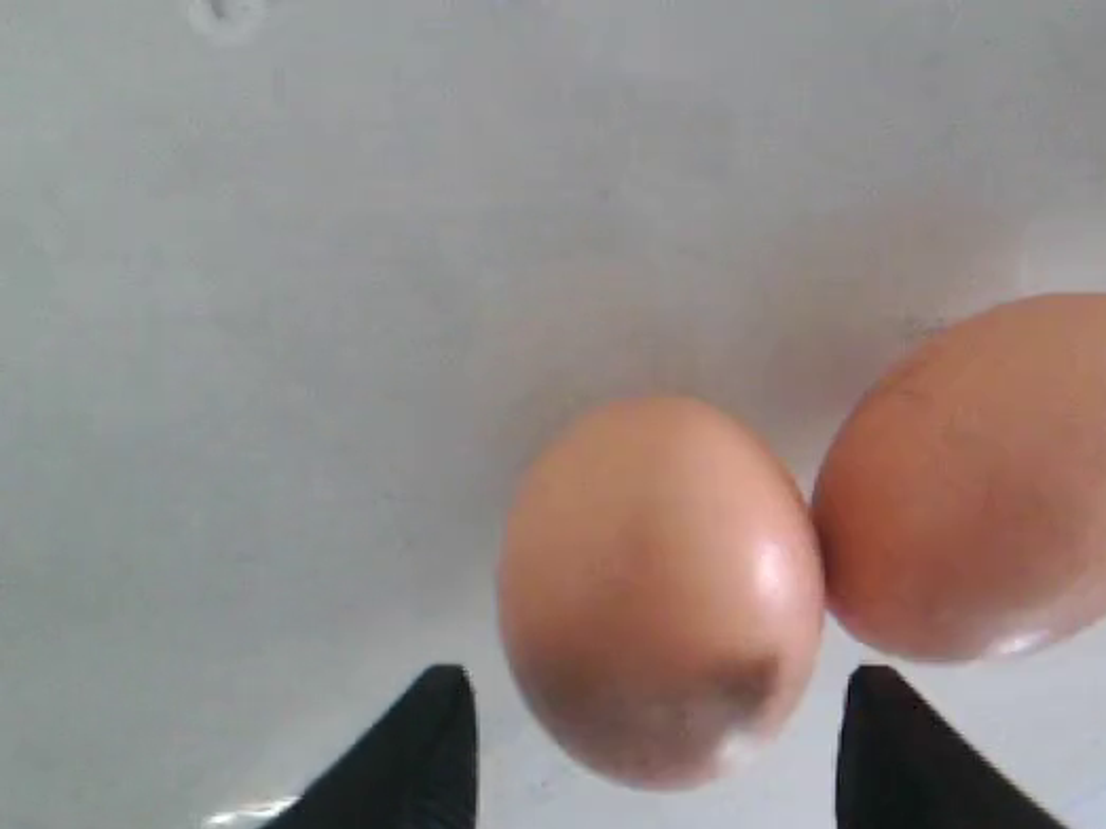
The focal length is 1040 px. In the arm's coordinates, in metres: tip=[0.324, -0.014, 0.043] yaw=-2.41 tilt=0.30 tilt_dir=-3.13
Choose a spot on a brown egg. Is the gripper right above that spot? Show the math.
Brown egg: at (1011, 481)
Going straight down, the gripper lands at: (662, 719)
Gap right in the image ≈ 0.045 m
Gap up in the image ≈ 0.023 m
Image right, in the arm's axes = (cos(yaw), sin(yaw)) = (cos(-2.41), sin(-2.41)) = (-0.744, -0.668)
Image up, in the arm's axes = (-sin(yaw), cos(yaw)) = (0.668, -0.744)
Move = gap right * image right + gap up * image up = 0.045 * (-0.744, -0.668) + 0.023 * (0.668, -0.744) = (-0.018, -0.047) m
New position = tip + move = (0.324, -0.014) + (-0.018, -0.047) = (0.306, -0.061) m
Length of the move = sqrt((-0.018)^2 + (-0.047)^2) = 0.050 m
Lined up (within 0.02 m)? 0.050 >= 0.02, so no
